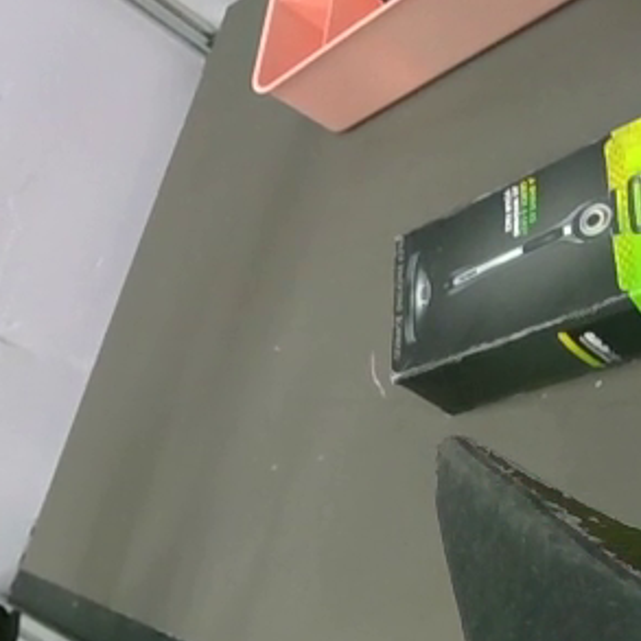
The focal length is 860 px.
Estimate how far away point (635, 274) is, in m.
0.377
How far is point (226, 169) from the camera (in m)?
0.875
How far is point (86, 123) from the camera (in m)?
1.033
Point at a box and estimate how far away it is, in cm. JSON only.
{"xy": [633, 250], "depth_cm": 38.3}
